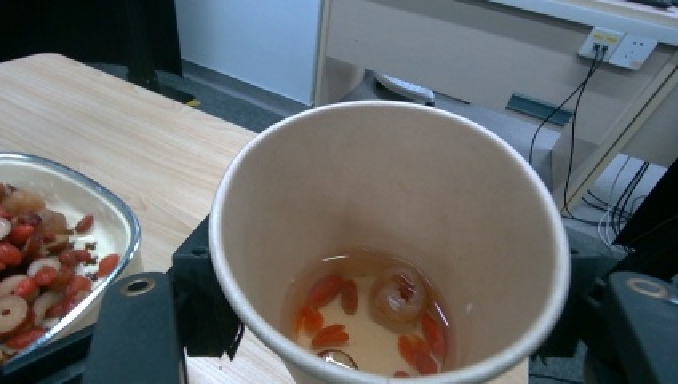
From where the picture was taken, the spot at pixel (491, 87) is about 129.3 cm away.
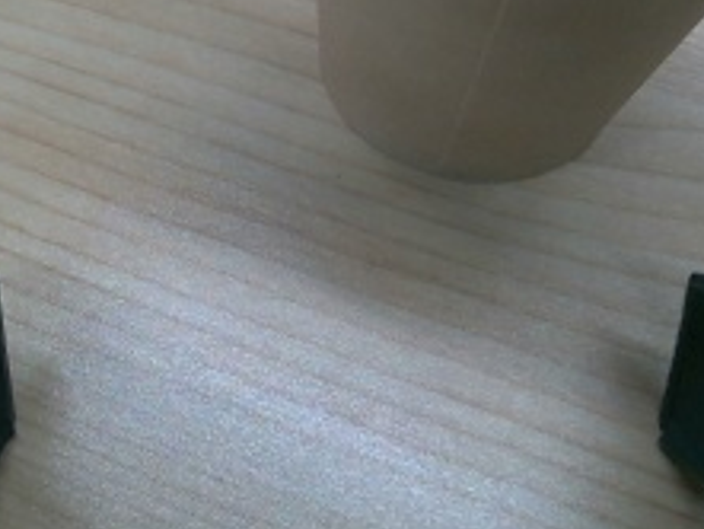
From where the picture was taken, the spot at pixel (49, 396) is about 9.7 cm away.
